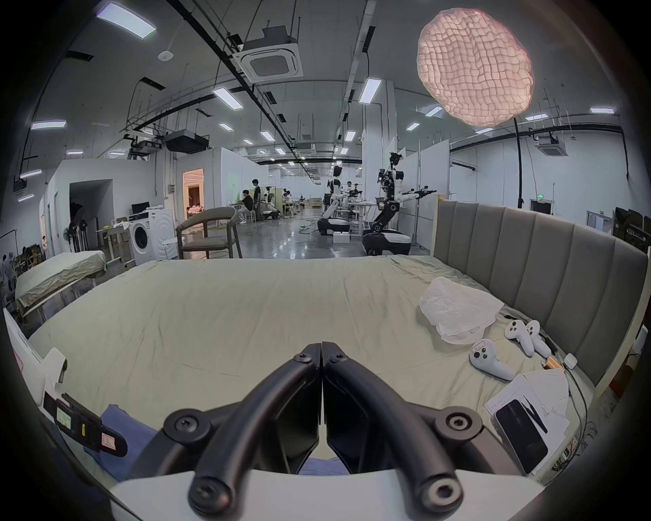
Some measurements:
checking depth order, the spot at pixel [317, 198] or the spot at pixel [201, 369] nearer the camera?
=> the spot at pixel [201, 369]
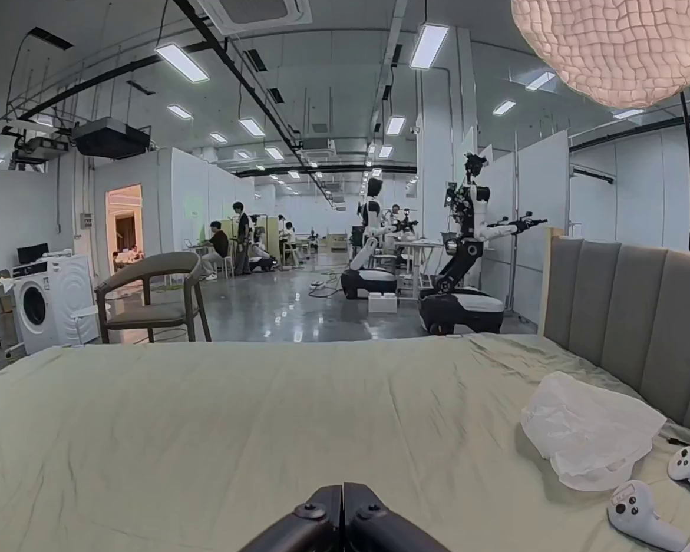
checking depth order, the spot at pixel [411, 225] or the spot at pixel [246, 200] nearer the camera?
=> the spot at pixel [411, 225]
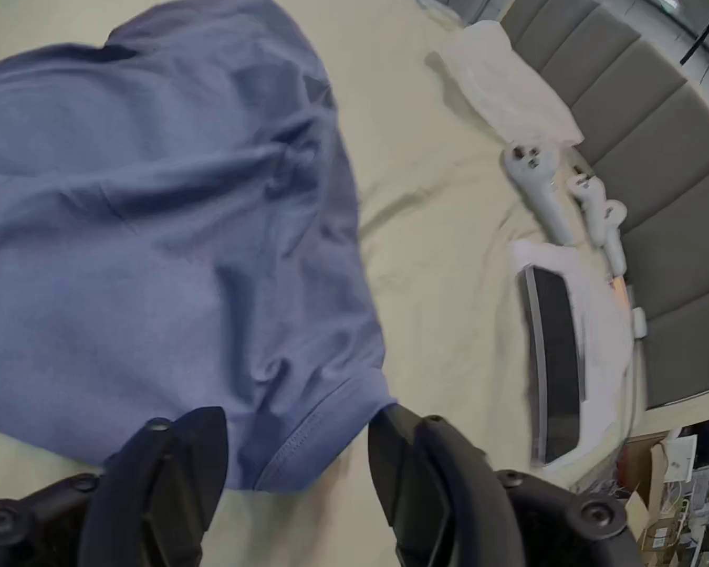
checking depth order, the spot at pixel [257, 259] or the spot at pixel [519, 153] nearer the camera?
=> the spot at pixel [257, 259]
